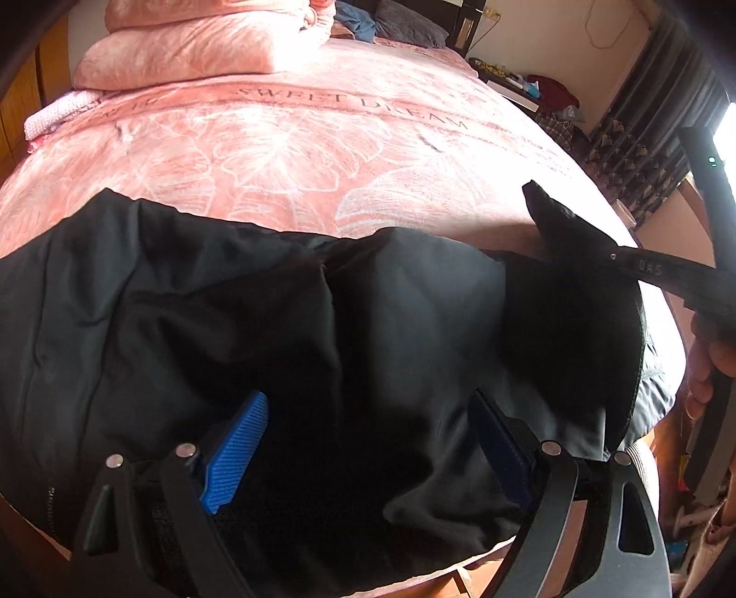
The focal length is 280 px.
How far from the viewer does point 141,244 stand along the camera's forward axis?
13.7cm

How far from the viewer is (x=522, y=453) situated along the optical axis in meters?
0.068

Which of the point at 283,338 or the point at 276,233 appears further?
the point at 276,233

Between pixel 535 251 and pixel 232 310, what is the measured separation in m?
0.301

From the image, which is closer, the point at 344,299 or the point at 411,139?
the point at 344,299

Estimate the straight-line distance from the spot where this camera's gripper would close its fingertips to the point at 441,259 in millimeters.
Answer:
77

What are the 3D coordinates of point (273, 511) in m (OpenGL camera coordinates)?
(-0.042, -0.088, -0.098)

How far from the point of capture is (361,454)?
0.350 feet

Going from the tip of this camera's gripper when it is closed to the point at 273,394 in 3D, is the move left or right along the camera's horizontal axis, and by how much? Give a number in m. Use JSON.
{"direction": "left", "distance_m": 0.042}

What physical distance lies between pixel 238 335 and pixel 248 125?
296 mm

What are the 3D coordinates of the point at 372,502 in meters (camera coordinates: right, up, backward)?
(0.002, -0.079, -0.100)

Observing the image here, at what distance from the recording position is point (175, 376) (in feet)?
0.357

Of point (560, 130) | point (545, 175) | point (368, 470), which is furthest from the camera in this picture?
point (560, 130)

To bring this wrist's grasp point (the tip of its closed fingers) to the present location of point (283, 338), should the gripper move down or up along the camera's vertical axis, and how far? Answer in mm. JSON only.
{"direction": "up", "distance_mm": 23}

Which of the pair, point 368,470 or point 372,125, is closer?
point 368,470

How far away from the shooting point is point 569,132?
1.466 metres

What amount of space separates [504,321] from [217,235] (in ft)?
0.642

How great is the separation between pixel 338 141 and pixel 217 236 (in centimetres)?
21.1

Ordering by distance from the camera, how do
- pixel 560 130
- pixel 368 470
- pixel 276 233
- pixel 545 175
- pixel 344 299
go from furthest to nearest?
pixel 560 130 → pixel 545 175 → pixel 276 233 → pixel 344 299 → pixel 368 470

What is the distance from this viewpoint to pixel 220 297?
5.18 inches

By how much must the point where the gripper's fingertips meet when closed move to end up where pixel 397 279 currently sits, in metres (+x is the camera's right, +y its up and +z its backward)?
(0.014, 0.050, -0.001)

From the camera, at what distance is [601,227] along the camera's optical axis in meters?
0.398

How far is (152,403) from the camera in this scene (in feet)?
0.323

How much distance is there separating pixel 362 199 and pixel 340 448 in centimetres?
21.1

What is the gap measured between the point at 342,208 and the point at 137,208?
16.9cm

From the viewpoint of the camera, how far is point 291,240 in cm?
18.1

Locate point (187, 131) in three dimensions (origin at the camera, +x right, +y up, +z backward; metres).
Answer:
(-0.229, 0.232, -0.250)
